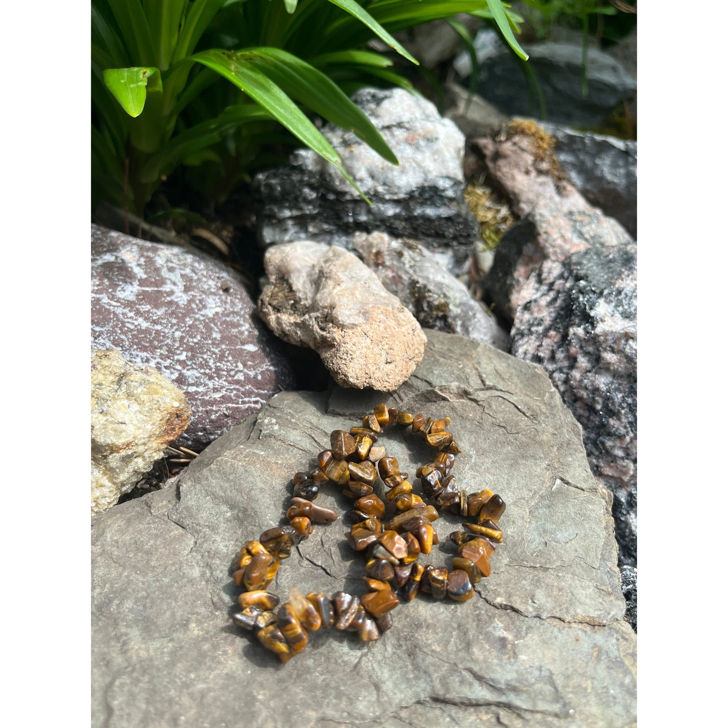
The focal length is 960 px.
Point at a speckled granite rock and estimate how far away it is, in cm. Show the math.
Location: (384, 183)
Endpoints: (257, 202), (461, 170)
Apparent size = √((461 - 257)² + (202 - 170)²) = 206 px
Physical size ≈ 11.7 cm
Distance = focal length × physical size / apparent size = 960 × 11.7 / 206 = 54.5 cm
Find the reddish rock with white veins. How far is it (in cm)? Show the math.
Location: (185, 327)
Endpoints: (91, 234), (261, 404)
Apparent size = √((261 - 91)² + (404 - 234)²) = 240 px
Physical size ≈ 11.8 cm
Distance = focal length × physical size / apparent size = 960 × 11.8 / 240 = 47.2 cm
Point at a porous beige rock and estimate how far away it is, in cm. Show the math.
Location: (340, 314)
Endpoints: (266, 255), (410, 373)
Apparent size = √((410 - 266)² + (373 - 255)²) = 186 px
Physical size ≈ 8.9 cm
Distance = focal length × physical size / apparent size = 960 × 8.9 / 186 = 45.9 cm
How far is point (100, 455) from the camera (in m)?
0.415
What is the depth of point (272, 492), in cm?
41.6
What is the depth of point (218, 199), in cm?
59.5
